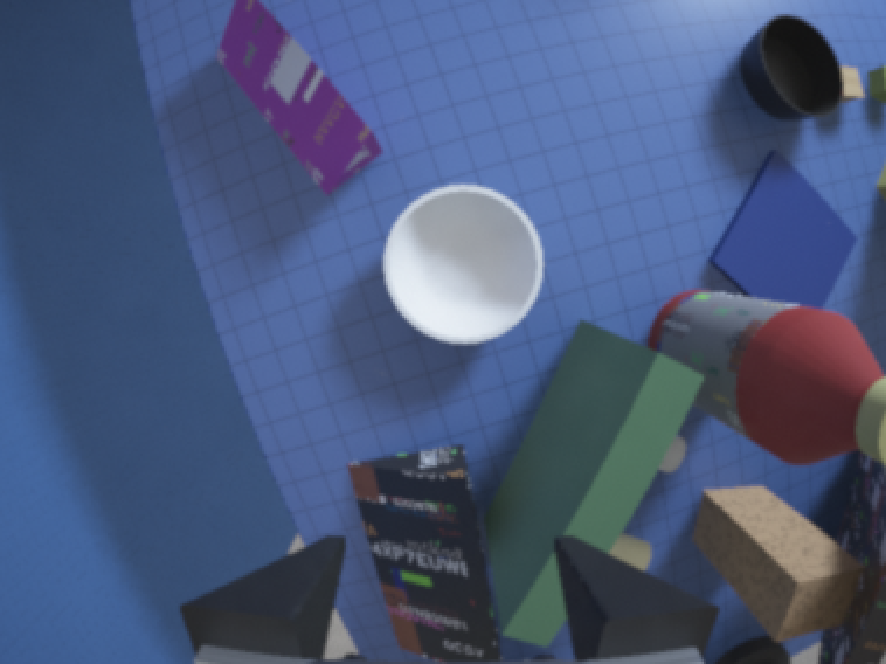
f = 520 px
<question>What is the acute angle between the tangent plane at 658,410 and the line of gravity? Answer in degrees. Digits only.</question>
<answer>90</answer>
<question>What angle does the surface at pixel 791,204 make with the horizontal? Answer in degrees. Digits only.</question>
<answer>0</answer>
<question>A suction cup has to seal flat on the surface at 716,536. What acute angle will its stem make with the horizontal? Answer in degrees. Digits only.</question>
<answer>0</answer>
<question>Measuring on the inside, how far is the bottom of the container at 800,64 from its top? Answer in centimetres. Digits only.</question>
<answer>3</answer>
